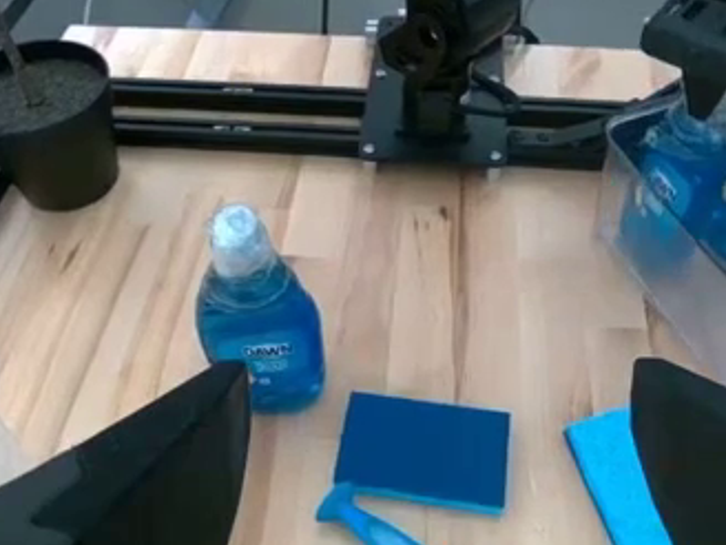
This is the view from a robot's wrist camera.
If the box drawn around the soap bottle @ (682,151) is expanded until it covers the dark blue rectangular sponge @ (423,453) too, which vertical edge of the box stays where it was, the left or right one?
(A) left (B) right
(B)
If this photo were mirrored horizontally, on which side of the gripper would the soap bottle @ (682,151) appear, right or left?
(A) left (B) right
(A)
In a top-to-bottom list of what's in the photo, would the soap bottle @ (682,151) be placed ahead of the dark blue rectangular sponge @ (423,453)?
(A) yes (B) no
(A)
